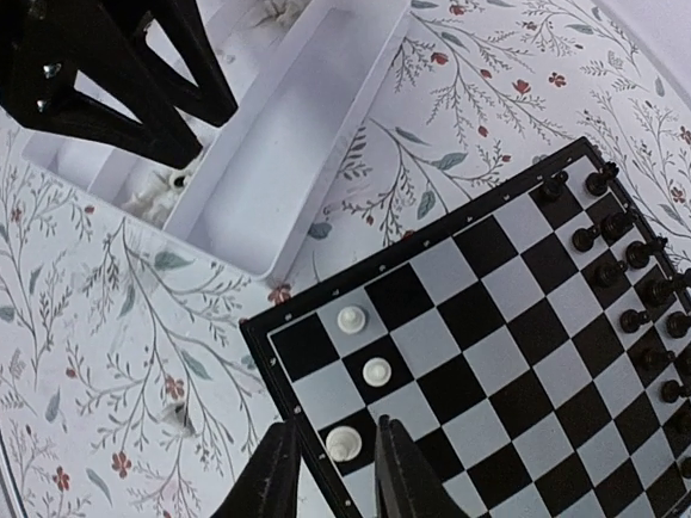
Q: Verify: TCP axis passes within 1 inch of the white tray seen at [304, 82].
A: No
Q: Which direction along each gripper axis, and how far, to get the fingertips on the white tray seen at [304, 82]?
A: Using the gripper's own axes, the move from the fingertips to the white tray seen at [304, 82] is 0.8 inches to the left, 2.4 inches up and 10.8 inches forward.
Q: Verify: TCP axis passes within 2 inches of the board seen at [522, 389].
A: No
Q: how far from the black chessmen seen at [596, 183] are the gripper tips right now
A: The fingertips are 9.9 inches from the black chessmen seen at [596, 183].
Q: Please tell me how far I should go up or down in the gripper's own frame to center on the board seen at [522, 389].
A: In the gripper's own frame, the vertical correction needed to align with the board seen at [522, 389] is 3.4 inches down.
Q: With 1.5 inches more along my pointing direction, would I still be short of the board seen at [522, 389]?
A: Yes
